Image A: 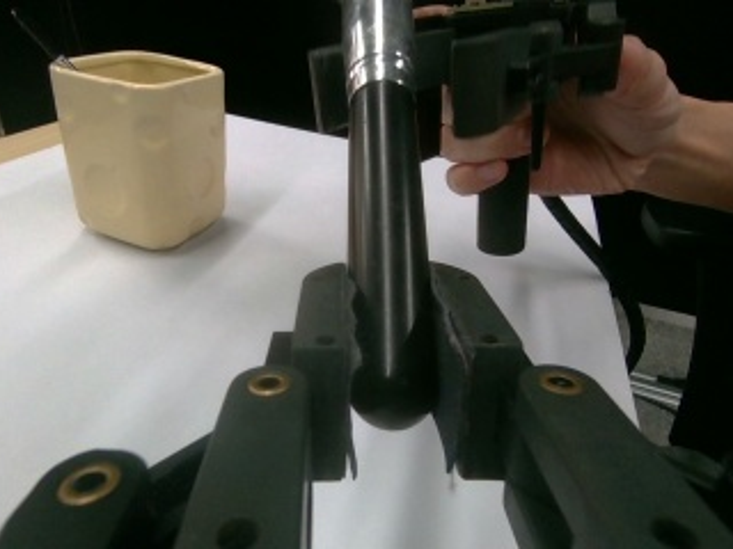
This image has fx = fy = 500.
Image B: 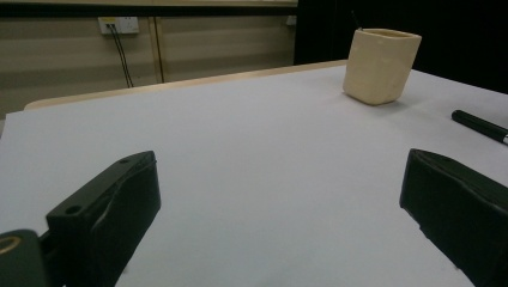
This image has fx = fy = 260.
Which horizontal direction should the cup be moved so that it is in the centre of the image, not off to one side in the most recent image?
left
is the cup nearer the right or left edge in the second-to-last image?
left
